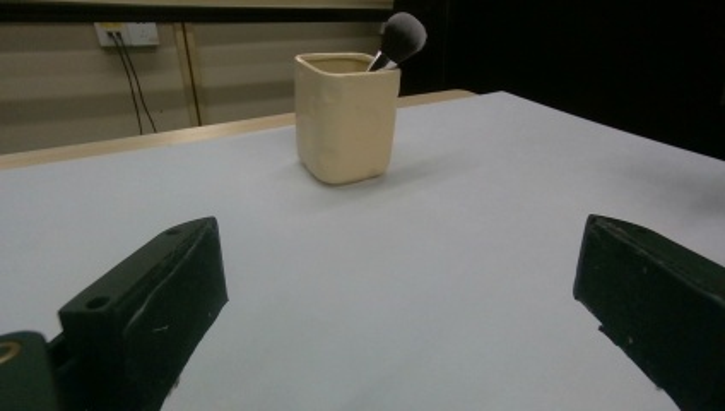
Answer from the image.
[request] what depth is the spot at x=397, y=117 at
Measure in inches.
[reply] 21.7 in
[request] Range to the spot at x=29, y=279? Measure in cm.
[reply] 24.0 cm
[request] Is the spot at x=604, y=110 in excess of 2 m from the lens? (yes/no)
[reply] no
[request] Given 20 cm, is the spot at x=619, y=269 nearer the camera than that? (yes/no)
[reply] yes
